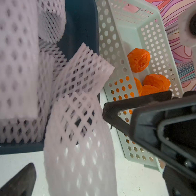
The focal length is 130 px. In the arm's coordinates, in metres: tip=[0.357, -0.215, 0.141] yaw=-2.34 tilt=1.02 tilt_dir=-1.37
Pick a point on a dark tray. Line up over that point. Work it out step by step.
Dark tray: pixel (81, 21)
Spot straight below the gripper: (38, 157)
Offset right in the picture ≈ 0.033 m
Offset up in the picture ≈ 0.217 m
Picture right, in the arm's axes = (cos(yaw), sin(yaw)) = (cos(-2.34), sin(-2.34)) = (-0.696, -0.718)
Picture up, in the arm's axes = (-sin(yaw), cos(yaw)) = (0.718, -0.696)
Move = offset right × picture right + offset up × picture up = 0.033 × (-0.696, -0.718) + 0.217 × (0.718, -0.696) = (0.133, -0.175) m
Goal = tip + move = (0.357, -0.215) + (0.133, -0.175) = (0.490, -0.390) m
Length of the move = √(0.133² + (-0.175)²) = 0.220 m
Lined up before moving (within 0.02 m)? 0.220 ≥ 0.02, so no
